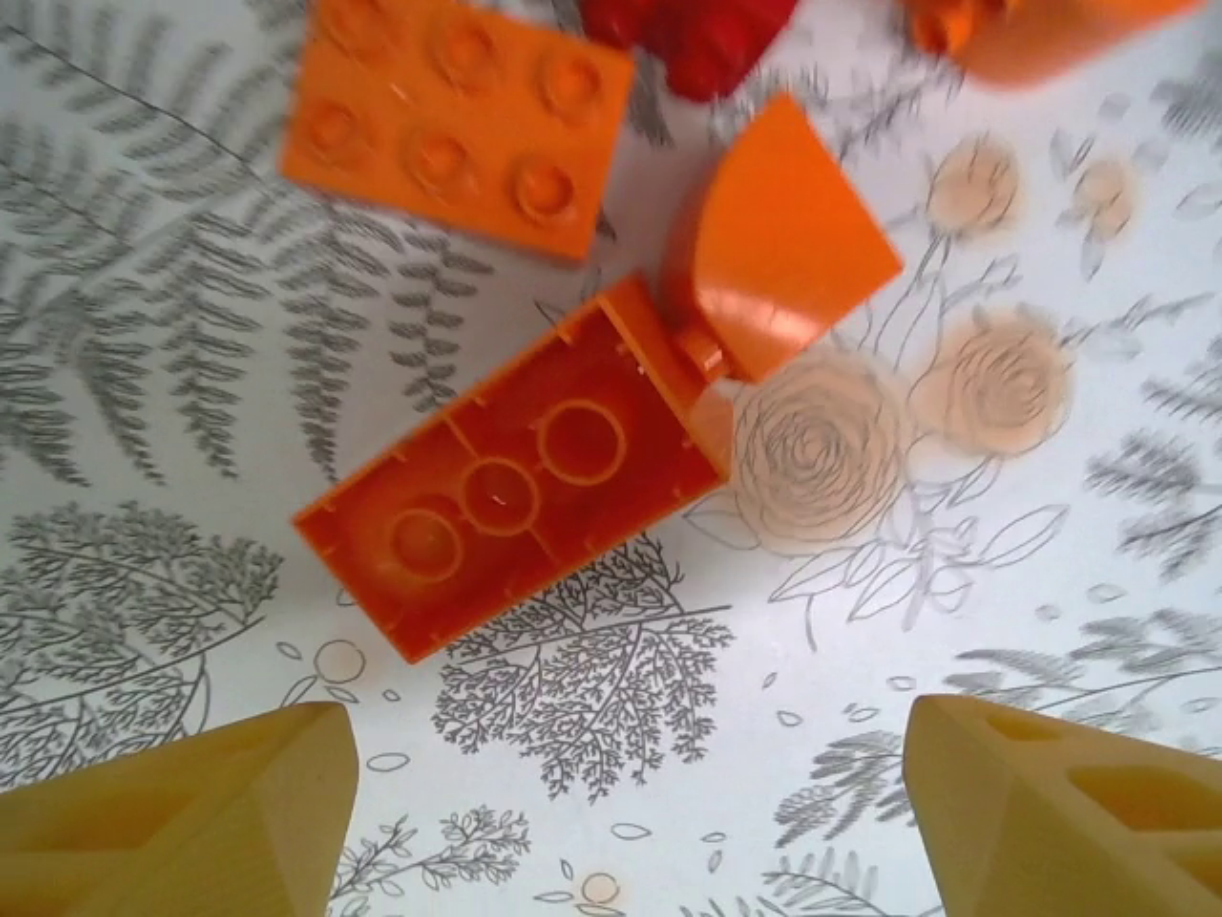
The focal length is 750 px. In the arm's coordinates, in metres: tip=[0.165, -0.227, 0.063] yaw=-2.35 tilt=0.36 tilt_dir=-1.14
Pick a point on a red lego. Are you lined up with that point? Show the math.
Red lego: pixel (711, 42)
Where the gripper would land: (594, 606)
Gap right in the picture ≈ 0.017 m
Gap up in the picture ≈ 0.093 m
Picture right, in the arm's axes = (cos(yaw), sin(yaw)) = (cos(-2.35), sin(-2.35)) = (-0.703, -0.711)
Picture up, in the arm's axes = (-sin(yaw), cos(yaw)) = (0.711, -0.703)
Move = gap right × picture right + gap up × picture up = 0.017 × (-0.703, -0.711) + 0.093 × (0.711, -0.703) = (0.054, -0.077) m
New position = tip + move = (0.165, -0.227) + (0.054, -0.077) = (0.219, -0.304) m
Length of the move = √(0.054² + (-0.077)²) = 0.094 m
Lined up (within 0.02 m)? 0.094 ≥ 0.02, so no
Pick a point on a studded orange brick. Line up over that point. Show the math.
Studded orange brick: pixel (461, 115)
Where the gripper would land: (594, 606)
Gap right in the picture ≈ -0.020 m
Gap up in the picture ≈ 0.083 m
Picture right, in the arm's axes = (cos(yaw), sin(yaw)) = (cos(-2.35), sin(-2.35)) = (-0.703, -0.711)
Picture up, in the arm's axes = (-sin(yaw), cos(yaw)) = (0.711, -0.703)
Move = gap right × picture right + gap up × picture up = -0.020 × (-0.703, -0.711) + 0.083 × (0.711, -0.703) = (0.073, -0.044) m
New position = tip + move = (0.165, -0.227) + (0.073, -0.044) = (0.238, -0.271) m
Length of the move = √(0.073² + (-0.044)²) = 0.085 m
Lined up to begin with (within 0.02 m)? 0.085 ≥ 0.02, so no
